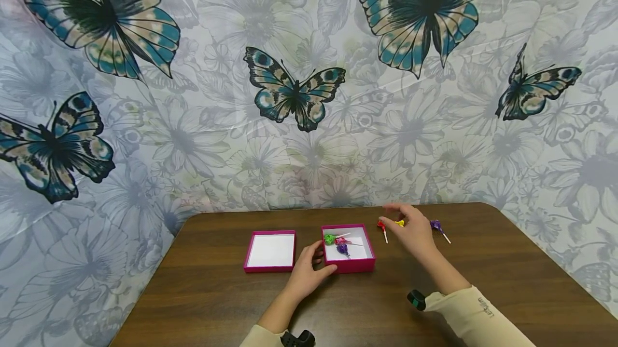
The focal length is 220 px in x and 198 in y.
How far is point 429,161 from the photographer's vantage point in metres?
0.65

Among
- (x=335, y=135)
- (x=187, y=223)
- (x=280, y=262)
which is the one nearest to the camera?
(x=280, y=262)

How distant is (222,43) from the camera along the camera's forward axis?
0.46 meters

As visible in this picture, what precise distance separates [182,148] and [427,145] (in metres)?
0.66

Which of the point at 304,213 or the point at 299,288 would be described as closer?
the point at 299,288

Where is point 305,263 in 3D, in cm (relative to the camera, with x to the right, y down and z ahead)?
(-0.9, 22.4, 50.1)

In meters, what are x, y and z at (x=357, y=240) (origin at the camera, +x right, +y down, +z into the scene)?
(0.131, 0.205, 0.616)

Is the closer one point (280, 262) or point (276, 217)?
point (280, 262)

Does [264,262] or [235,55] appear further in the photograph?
[264,262]

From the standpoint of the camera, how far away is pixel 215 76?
0.48 metres

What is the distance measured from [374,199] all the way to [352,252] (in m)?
0.23

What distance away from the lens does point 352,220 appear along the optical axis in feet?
2.26

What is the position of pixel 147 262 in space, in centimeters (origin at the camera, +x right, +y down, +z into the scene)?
(-39.3, 23.7, 53.9)

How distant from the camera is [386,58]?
0.48 meters

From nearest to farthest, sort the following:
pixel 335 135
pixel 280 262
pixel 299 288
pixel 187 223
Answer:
pixel 299 288 < pixel 280 262 < pixel 335 135 < pixel 187 223

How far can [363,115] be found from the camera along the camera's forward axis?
57.8 centimetres

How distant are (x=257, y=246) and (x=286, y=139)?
32.9 cm

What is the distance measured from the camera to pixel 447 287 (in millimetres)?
385

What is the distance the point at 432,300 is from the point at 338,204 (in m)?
0.41

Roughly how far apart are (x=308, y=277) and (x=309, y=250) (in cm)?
7.6

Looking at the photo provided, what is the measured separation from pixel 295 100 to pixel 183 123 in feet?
0.89

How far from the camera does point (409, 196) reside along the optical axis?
726 mm

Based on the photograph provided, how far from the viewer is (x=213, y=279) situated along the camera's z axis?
1.789ft
